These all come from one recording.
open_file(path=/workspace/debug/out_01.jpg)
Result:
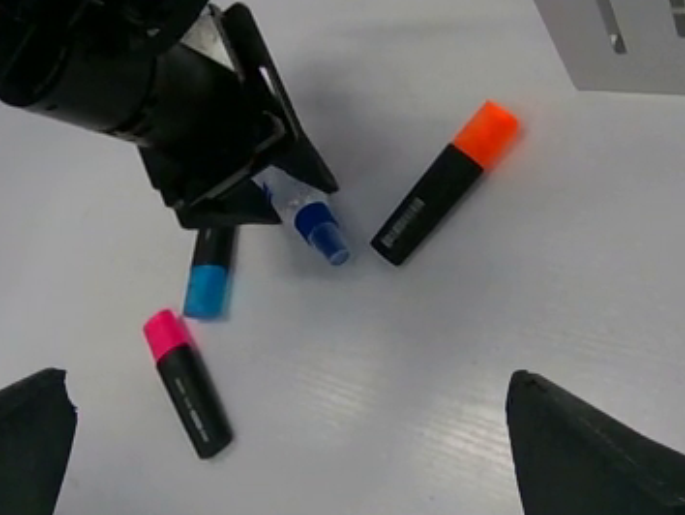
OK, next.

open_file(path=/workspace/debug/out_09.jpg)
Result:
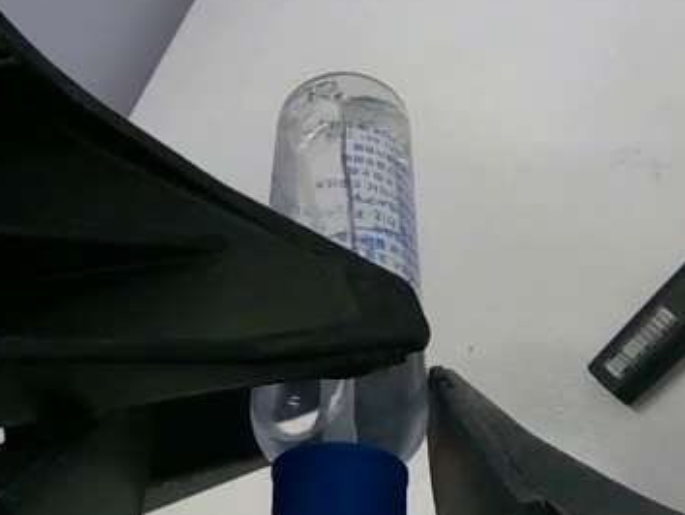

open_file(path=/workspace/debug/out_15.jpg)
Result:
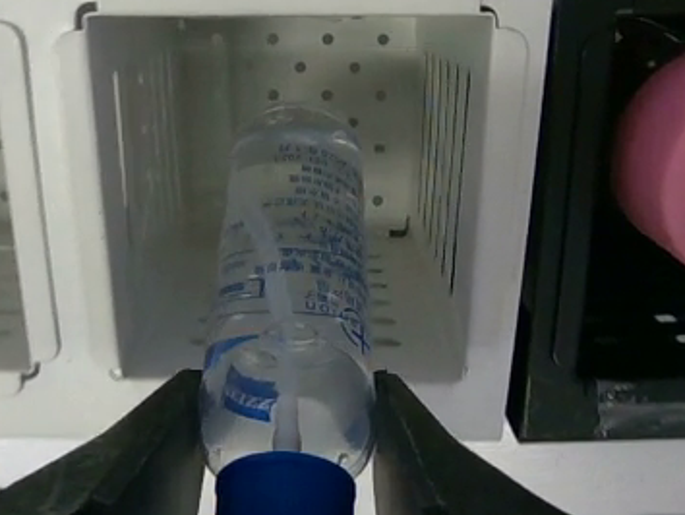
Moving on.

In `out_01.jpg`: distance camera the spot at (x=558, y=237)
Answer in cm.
around 39.6 centimeters
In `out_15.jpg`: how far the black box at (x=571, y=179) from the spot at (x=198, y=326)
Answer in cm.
around 8.9 centimeters
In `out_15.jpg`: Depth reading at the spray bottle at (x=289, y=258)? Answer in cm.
around 15.0 centimeters
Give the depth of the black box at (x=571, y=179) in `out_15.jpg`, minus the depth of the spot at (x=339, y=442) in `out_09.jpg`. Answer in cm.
3.3 centimeters
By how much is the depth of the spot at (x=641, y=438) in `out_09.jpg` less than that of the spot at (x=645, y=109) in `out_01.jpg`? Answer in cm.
10.9 centimeters
